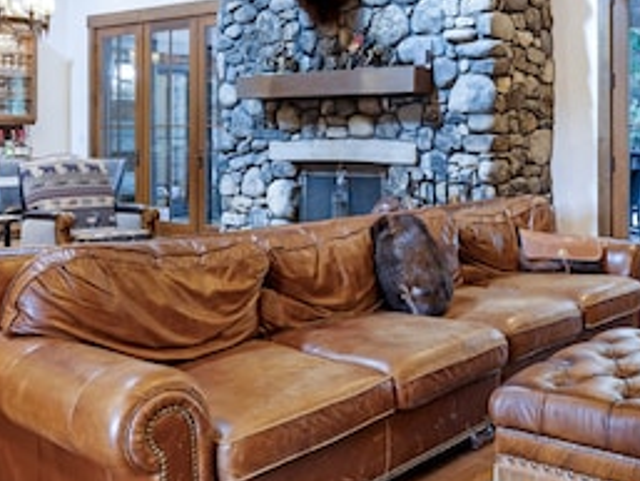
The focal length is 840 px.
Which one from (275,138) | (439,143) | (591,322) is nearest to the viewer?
(591,322)

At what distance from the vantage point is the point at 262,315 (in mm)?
3308

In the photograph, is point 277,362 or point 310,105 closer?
point 277,362

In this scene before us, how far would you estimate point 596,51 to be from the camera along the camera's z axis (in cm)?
588

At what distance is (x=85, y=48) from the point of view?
417 inches

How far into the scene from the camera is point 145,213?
21.7 ft

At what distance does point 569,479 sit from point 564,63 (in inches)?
167

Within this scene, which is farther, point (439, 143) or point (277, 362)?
point (439, 143)

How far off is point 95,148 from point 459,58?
6.23 meters

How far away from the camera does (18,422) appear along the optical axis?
8.24 ft

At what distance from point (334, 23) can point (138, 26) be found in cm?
421

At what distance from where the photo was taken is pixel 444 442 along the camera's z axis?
311cm

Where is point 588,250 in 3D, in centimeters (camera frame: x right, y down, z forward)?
(144, 5, 441)

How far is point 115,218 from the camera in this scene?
6.67 metres

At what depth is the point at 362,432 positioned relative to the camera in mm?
2723

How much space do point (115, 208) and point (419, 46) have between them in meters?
2.68

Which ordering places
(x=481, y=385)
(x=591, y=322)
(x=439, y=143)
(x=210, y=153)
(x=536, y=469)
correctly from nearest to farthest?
1. (x=536, y=469)
2. (x=481, y=385)
3. (x=591, y=322)
4. (x=439, y=143)
5. (x=210, y=153)

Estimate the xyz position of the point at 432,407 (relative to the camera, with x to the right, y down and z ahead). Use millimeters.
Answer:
(401, 575, 3019)

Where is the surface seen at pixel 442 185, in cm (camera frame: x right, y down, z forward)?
(87, -39, 589)

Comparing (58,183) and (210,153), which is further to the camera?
(210,153)

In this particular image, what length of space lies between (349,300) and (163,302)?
94cm

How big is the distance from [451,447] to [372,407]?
69cm

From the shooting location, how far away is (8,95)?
34.1 feet
